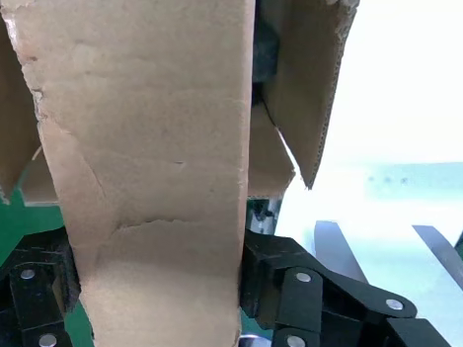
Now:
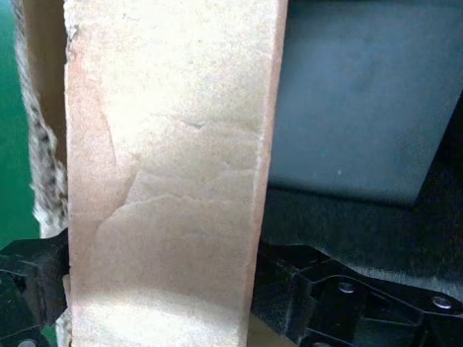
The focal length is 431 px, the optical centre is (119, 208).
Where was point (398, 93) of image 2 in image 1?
out of view
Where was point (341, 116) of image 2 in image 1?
out of view
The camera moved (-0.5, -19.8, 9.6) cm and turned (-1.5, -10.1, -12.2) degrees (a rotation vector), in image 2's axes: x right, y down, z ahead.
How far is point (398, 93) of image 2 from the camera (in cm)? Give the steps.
Same point in image 1: out of view, so can't triangulate
Depth ≈ 37.6 cm
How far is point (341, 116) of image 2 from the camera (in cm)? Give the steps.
Same point in image 1: out of view, so can't triangulate
Depth ≈ 39.8 cm
